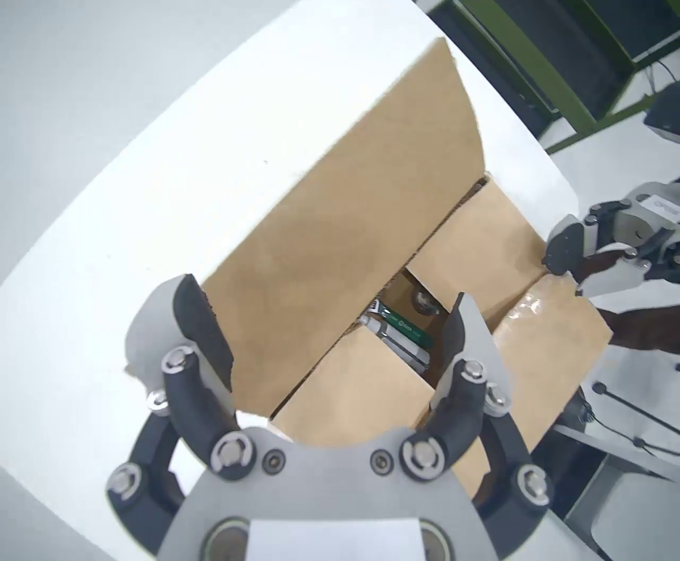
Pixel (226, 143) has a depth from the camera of 36.0 centimeters.
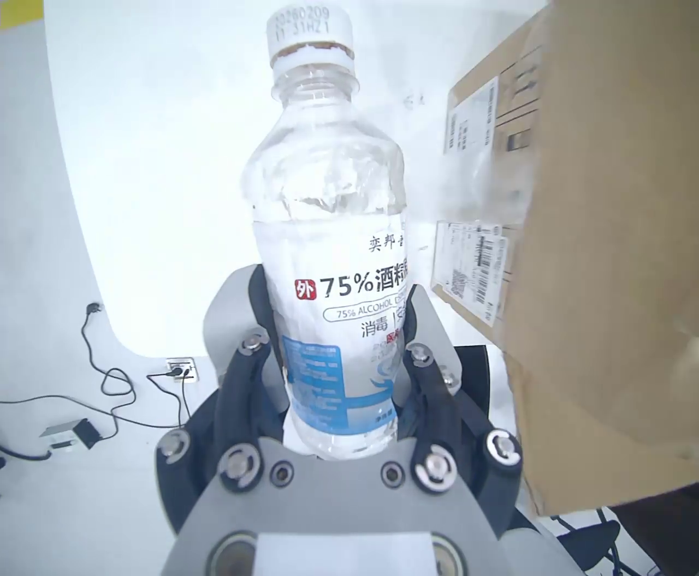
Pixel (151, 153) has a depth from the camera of 28.4 centimeters.
